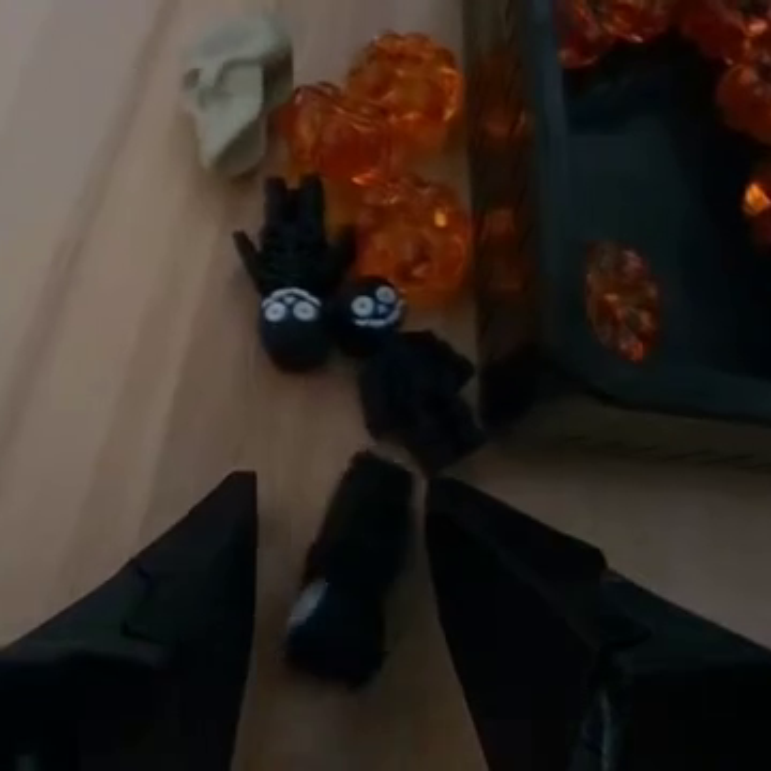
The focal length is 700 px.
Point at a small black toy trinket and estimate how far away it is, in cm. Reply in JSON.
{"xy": [350, 562], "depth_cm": 10.1}
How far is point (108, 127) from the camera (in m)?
0.131
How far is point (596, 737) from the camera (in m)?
0.062
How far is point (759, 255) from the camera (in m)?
0.141
